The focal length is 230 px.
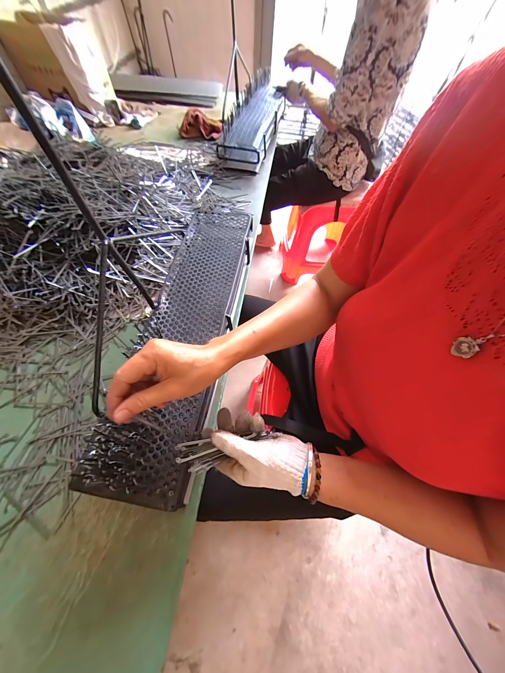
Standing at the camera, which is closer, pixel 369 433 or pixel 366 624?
pixel 369 433

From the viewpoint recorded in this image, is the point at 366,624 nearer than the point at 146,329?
No

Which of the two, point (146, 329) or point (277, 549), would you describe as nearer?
point (146, 329)

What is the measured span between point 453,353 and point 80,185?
2.674 feet

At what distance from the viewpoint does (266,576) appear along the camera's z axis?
0.775 m

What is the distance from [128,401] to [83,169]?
2.336 ft

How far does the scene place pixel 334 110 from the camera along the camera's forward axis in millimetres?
746

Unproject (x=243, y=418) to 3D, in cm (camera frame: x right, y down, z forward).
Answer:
(-1.3, 11.1, 31.1)

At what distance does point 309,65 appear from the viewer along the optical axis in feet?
3.620

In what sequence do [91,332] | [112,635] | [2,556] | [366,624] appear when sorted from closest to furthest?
1. [112,635]
2. [2,556]
3. [91,332]
4. [366,624]

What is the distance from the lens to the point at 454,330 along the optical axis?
202mm

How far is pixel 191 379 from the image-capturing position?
0.802 feet

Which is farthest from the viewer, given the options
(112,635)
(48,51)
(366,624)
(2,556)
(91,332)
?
(48,51)

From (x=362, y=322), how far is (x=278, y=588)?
978 mm

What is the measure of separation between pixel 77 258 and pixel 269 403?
58.2cm

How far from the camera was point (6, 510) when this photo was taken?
357mm

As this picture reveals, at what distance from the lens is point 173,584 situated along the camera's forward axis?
31.3cm

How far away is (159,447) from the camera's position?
0.324m

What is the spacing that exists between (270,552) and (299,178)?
55.78 inches

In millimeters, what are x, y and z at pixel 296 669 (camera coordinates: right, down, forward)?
(129, 971, 673)

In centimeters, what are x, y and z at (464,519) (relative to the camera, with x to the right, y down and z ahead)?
(21.9, 18.9, 23.9)

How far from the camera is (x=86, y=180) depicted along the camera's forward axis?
596 mm

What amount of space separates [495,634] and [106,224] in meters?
1.637
